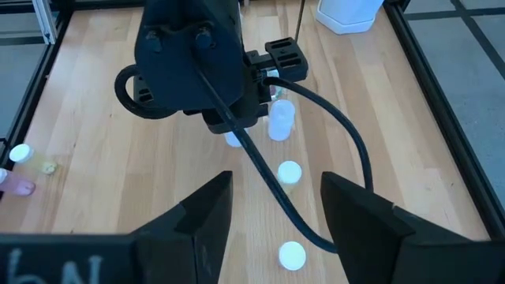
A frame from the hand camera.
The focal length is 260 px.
the depth move for the white cap at (292, 252) to reach the pink bottle, relative to the camera, is farther
Left/right direction to push the white cap at (292, 252) to the pink bottle: left.
In this shot, the vertical image direction of the pink bottle with respect to the white cap at (292, 252) is up.
